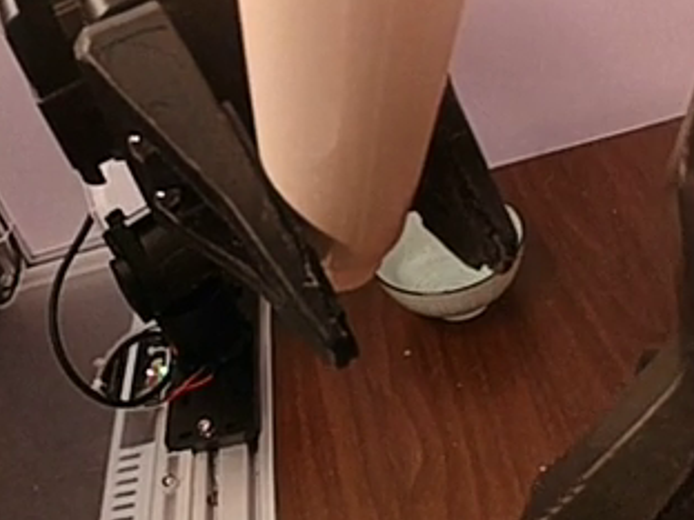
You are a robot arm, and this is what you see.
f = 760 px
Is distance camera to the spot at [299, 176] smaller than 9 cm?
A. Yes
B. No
B.
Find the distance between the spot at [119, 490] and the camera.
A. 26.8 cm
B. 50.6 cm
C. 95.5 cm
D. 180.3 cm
B.
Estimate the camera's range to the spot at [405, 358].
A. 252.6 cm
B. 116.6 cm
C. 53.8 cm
C.
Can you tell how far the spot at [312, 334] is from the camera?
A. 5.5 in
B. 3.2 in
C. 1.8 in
A.
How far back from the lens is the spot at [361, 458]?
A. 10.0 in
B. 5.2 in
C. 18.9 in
C.
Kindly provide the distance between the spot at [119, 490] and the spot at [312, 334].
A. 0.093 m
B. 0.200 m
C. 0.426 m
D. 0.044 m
C.
